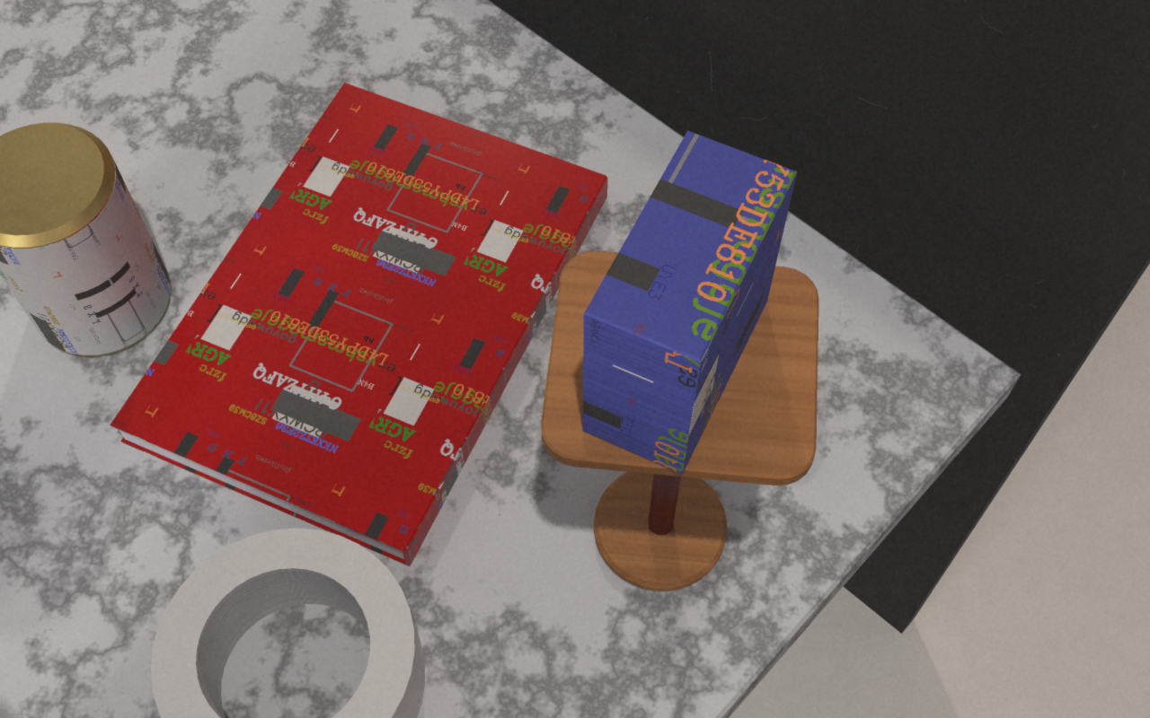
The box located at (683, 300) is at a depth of 43.7 centimeters.
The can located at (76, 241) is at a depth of 64.1 centimeters.
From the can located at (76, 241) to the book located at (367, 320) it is 14.9 centimeters.
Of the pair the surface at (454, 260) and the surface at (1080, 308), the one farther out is the surface at (1080, 308).
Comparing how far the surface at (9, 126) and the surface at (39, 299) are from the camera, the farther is the surface at (9, 126).
